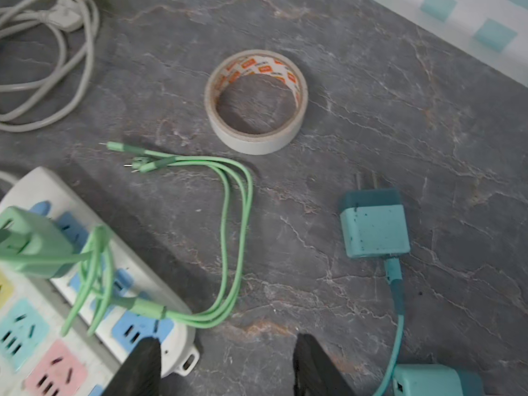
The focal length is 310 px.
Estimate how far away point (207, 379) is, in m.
0.230
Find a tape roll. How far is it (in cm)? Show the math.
Pixel: (253, 62)
Endpoints: (255, 49), (255, 155)
Size in the image = 155 - 49 = 106 px
Real size ≈ 9.4 cm
Distance = focal length × real size / size in the image = 310 × 9.4 / 106 = 27.5 cm
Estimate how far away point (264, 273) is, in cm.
25.1
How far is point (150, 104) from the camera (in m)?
0.314
